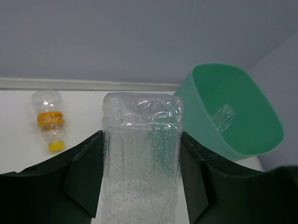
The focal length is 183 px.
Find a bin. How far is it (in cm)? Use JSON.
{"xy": [251, 107], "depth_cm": 45.6}
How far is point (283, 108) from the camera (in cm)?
66.0
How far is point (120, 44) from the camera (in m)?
0.48
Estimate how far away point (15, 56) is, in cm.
43.1
